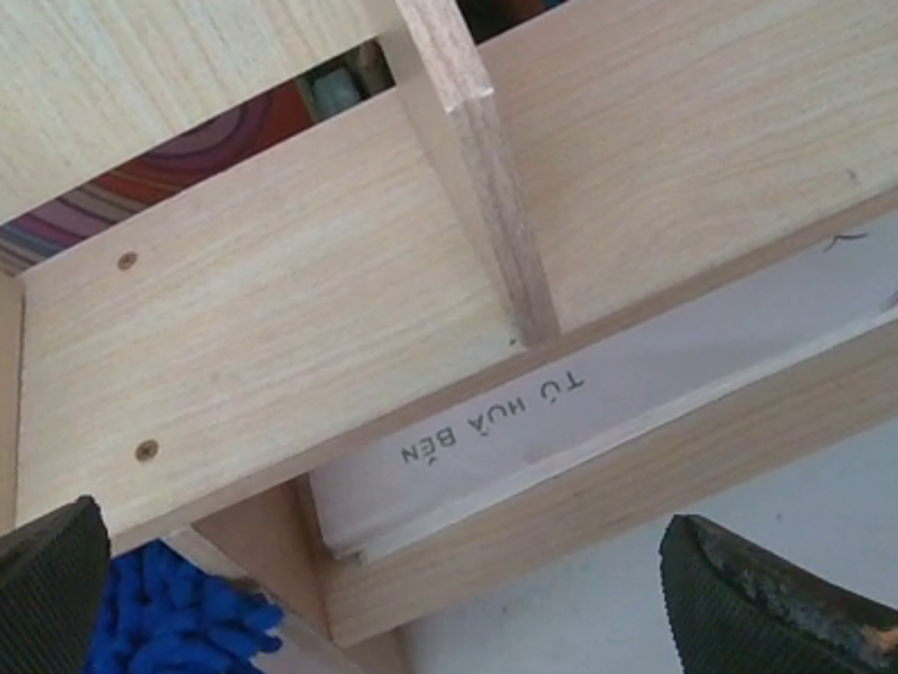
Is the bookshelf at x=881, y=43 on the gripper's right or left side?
right
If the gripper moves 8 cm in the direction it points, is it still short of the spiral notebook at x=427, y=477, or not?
yes
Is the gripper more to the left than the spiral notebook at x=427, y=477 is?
yes
